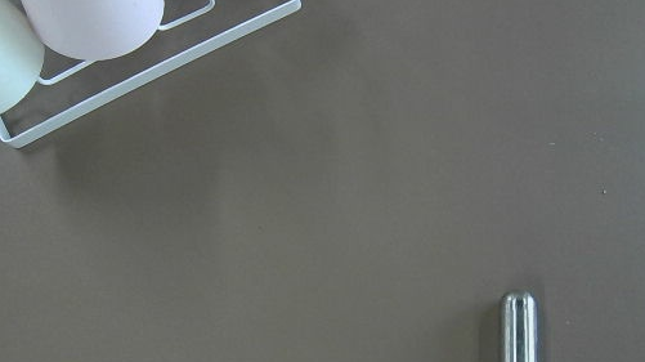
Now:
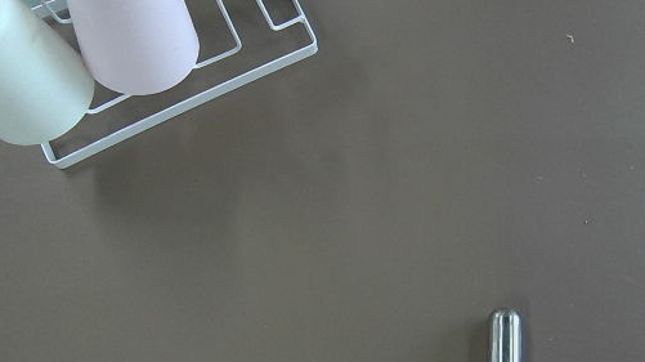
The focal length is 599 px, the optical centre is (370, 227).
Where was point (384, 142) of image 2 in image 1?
[379, 108]
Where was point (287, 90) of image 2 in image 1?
[268, 53]
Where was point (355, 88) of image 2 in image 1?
[345, 48]
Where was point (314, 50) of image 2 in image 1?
[298, 6]
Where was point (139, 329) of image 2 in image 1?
[113, 325]
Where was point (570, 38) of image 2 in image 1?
out of view
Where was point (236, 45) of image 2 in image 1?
[208, 2]
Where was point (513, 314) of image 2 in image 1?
[526, 297]
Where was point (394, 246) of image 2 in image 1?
[393, 225]
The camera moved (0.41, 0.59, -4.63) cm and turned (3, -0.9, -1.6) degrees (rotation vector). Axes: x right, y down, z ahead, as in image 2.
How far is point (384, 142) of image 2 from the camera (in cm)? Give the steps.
In image 1: (379, 108)
Lens distortion: small
Corrected for the turn = (379, 108) rotated by (-3, 0.9, 1.6) degrees = (391, 141)
Disparity in x = 391 − 384 = 7 px, too small to triangulate
Depth by eye ≈ 47.5 cm
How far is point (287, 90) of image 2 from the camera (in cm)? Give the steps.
In image 1: (268, 53)
Lens distortion: small
Corrected for the turn = (268, 53) rotated by (-3, 0.9, 1.6) degrees = (283, 84)
Disparity in y = 84 − 90 = -6 px, too small to triangulate
Depth by eye ≈ 48.3 cm
